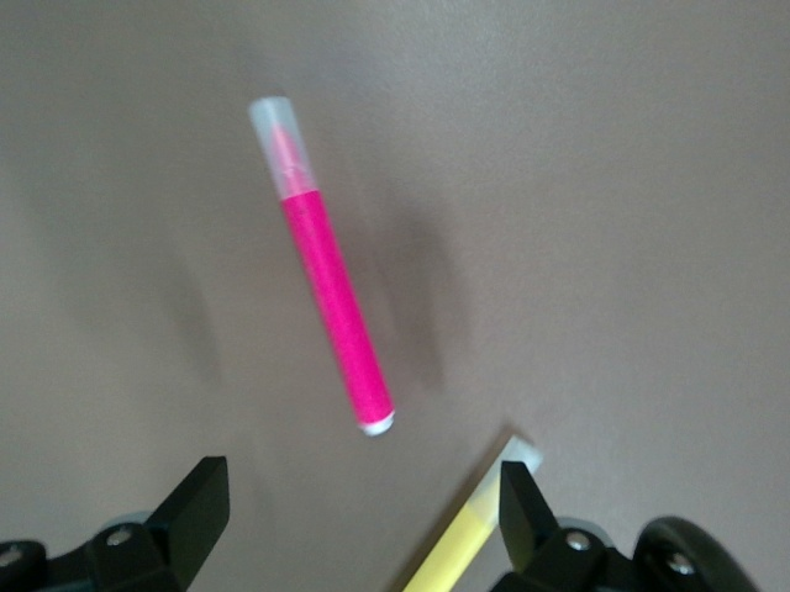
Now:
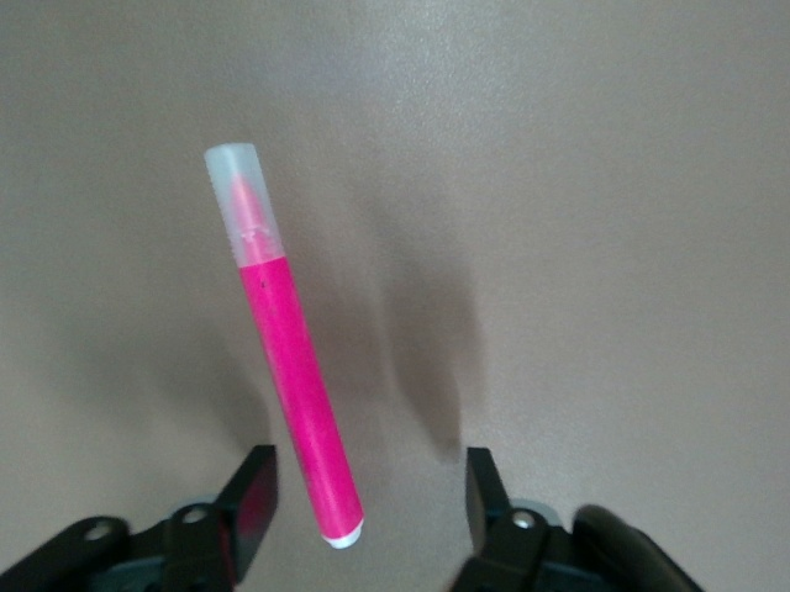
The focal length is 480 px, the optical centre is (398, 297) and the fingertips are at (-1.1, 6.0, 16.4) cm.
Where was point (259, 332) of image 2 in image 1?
[298, 249]
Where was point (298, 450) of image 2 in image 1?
[336, 350]
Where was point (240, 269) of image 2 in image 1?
[279, 202]
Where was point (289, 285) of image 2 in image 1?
[322, 214]
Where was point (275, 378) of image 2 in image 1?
[314, 288]
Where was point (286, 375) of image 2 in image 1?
[325, 286]
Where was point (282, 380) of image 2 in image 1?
[320, 291]
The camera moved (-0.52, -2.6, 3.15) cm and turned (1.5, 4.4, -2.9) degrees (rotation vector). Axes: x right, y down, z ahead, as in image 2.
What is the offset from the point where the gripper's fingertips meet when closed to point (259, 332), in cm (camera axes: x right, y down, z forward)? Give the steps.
In image 1: (298, 249)
Lens distortion: small
Without the rotation = (298, 249) rotated by (-1.5, -4.4, 2.9) degrees = (261, 255)
Disparity in y = 255 - 332 = -77 px
Pixels from centre = 255 - 297 = -42 px
Depth = (focal length * move down - pixels from centre * move ahead) / disparity = (480 * (-2.6) - (-42) * 3.15) / (-77) = (-1248 - (-132.3)) / (-77) = -1115.7 / (-77) = 14.5 cm
Right of the camera = (x - centre x) * depth / focal length = (259 - 398) * 14.5 / 480 = -4.2 cm
Down from the camera = (y - centre y) * depth / focal length = (332 - 297) * 14.5 / 480 = 1.1 cm
Offset = (right, down, depth) - fingertips = (-4.2, 1.1, 14.5) - (-1.1, 6.0, 16.4) = (-3.1, -4.9, -1.9) cm
Between the fingers? no
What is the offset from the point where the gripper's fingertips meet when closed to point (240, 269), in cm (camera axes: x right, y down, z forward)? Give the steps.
In image 1: (279, 202)
Lens distortion: small
Without the rotation = (279, 202) rotated by (-1.5, -4.4, 2.9) degrees = (245, 206)
Disparity in y = 206 - 269 = -63 px
Pixels from centre = 206 - 297 = -91 px
Depth = (focal length * move down - pixels from centre * move ahead) / disparity = (480 * (-2.6) - (-91) * 3.15) / (-63) = (-1248 - (-286.65)) / (-63) = -961.35 / (-63) = 15.3 cm
Right of the camera = (x - centre x) * depth / focal length = (240 - 398) * 15.3 / 480 = -5.0 cm
Down from the camera = (y - centre y) * depth / focal length = (269 - 297) * 15.3 / 480 = -0.9 cm
Offset = (right, down, depth) - fingertips = (-5.0, -0.9, 15.3) - (-1.1, 6.0, 16.4) = (-3.9, -6.9, -1.1) cm
Between the fingers? no
